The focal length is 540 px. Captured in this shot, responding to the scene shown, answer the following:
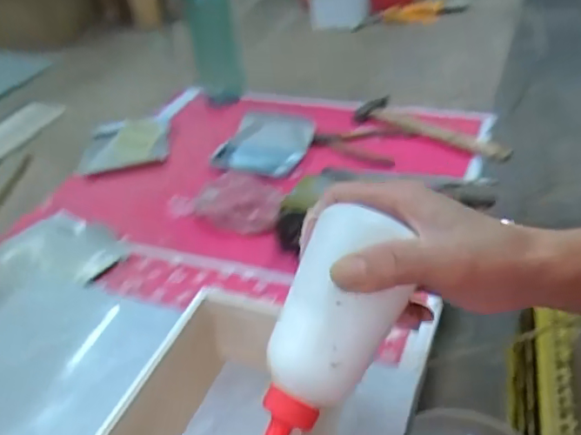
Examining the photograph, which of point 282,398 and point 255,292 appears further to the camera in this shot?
point 255,292

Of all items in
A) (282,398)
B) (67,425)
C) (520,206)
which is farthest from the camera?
(520,206)

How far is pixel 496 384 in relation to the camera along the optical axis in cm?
103.3

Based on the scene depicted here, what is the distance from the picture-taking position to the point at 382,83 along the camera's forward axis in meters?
1.190

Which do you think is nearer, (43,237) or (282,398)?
(282,398)

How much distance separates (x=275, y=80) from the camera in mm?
1175

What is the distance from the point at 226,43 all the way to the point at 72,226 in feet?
1.539

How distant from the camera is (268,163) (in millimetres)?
754

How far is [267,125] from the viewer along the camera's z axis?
78.3 cm

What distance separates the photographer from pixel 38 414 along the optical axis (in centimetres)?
45.8

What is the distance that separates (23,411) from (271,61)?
2.725 ft

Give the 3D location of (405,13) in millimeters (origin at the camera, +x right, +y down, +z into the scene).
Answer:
(258, -457, 1200)

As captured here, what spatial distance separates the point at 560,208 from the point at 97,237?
1.777 meters

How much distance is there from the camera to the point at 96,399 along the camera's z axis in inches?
18.00

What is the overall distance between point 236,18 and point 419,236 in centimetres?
77.8

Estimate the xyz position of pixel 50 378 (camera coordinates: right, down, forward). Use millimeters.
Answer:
(-219, 146, 488)

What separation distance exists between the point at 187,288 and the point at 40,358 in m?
0.157

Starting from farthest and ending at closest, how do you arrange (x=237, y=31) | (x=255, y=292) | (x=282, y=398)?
(x=237, y=31) → (x=255, y=292) → (x=282, y=398)

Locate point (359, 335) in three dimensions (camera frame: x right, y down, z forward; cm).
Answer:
(3.5, 5.9, 26.8)

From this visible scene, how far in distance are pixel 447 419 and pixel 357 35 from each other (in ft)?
2.444

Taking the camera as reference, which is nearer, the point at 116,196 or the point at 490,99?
the point at 116,196

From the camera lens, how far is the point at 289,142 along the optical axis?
0.756 metres

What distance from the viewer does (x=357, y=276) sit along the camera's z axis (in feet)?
0.852
